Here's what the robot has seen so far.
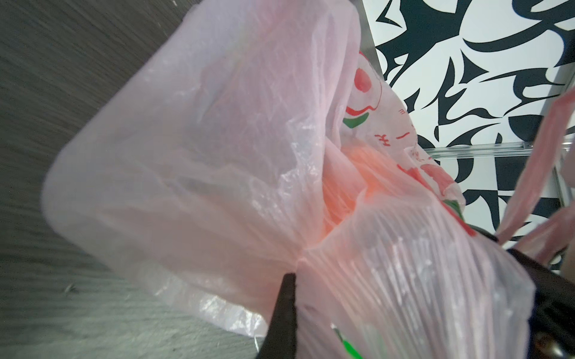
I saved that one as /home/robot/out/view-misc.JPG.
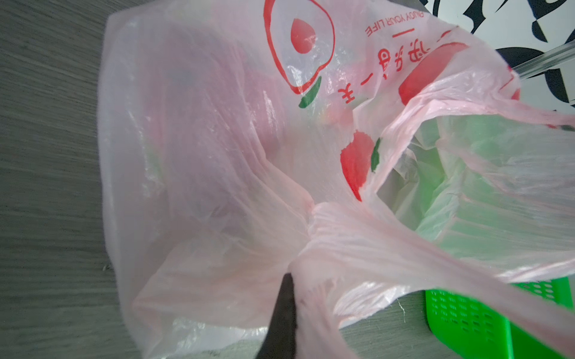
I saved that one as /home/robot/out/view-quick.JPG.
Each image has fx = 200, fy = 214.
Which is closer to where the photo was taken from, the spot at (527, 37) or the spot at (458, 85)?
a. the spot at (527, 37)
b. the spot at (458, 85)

b

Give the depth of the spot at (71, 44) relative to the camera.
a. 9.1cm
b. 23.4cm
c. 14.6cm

c

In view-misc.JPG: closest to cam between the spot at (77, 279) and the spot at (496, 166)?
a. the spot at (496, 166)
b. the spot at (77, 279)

b

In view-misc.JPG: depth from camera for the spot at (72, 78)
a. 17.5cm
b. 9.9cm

b

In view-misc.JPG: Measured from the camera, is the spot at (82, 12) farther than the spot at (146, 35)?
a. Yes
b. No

b

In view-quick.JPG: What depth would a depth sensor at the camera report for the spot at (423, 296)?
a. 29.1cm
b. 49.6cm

a

